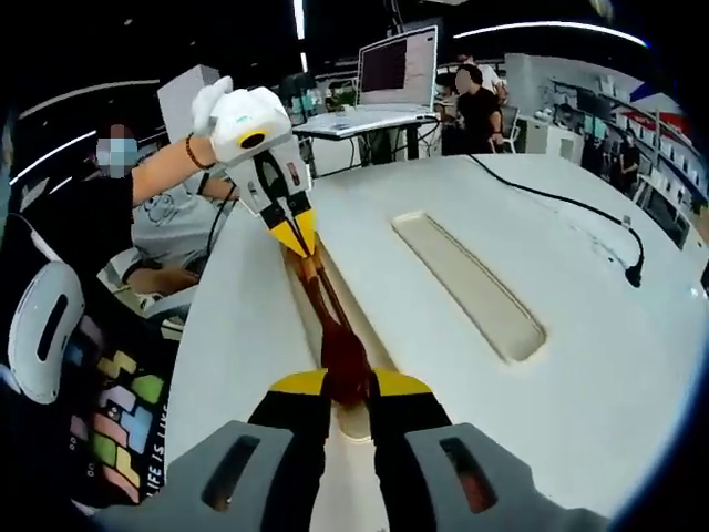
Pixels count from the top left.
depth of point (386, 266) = 25 cm
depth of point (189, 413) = 14 cm
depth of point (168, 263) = 60 cm
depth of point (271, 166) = 23 cm
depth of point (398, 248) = 27 cm
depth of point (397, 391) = 8 cm
